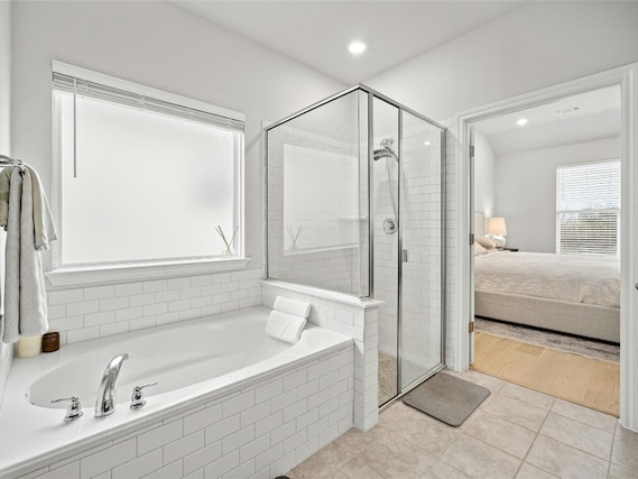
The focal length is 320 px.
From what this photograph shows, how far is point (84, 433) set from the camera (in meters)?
1.08

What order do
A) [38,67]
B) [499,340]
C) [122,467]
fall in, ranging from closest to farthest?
1. [122,467]
2. [38,67]
3. [499,340]

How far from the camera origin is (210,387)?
1361mm

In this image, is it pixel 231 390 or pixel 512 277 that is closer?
pixel 231 390

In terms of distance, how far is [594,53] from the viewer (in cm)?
199

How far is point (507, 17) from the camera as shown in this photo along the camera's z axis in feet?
7.68

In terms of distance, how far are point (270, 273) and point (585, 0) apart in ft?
9.39

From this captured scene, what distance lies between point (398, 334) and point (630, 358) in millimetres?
1321

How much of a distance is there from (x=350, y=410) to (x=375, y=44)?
2.82 m

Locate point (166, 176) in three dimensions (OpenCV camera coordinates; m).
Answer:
(-1.12, -0.46, 2.34)

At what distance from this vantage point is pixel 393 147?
7.75ft

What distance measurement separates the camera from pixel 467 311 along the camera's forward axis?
8.57 ft

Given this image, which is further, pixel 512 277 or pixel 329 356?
pixel 512 277

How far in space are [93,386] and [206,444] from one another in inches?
34.7

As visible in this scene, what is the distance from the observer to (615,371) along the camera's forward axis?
2.53m

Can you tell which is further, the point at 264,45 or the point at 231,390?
the point at 264,45

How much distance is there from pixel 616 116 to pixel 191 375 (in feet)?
23.2

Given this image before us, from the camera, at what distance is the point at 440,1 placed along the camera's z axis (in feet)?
7.32

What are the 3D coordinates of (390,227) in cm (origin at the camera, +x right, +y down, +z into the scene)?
(52, -9, 230)

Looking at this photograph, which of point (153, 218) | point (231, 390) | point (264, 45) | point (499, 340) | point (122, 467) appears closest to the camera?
point (122, 467)

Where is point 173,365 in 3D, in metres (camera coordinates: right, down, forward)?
(-0.96, 0.83, 2.11)

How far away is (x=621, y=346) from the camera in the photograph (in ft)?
6.25

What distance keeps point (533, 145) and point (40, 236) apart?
24.6 ft
